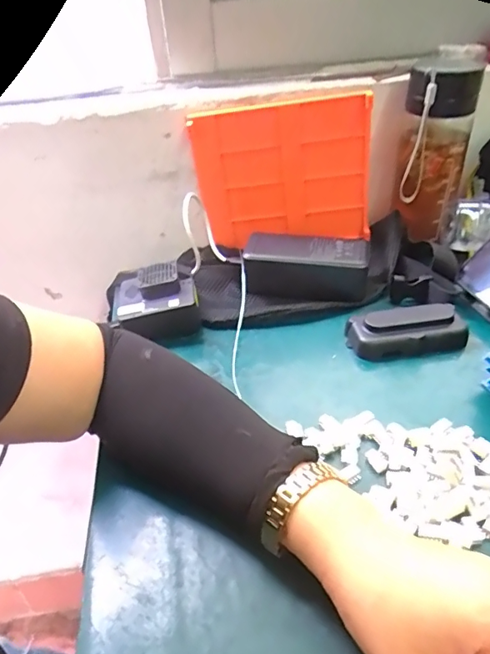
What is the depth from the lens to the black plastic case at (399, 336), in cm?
44.2
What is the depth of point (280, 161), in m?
0.520
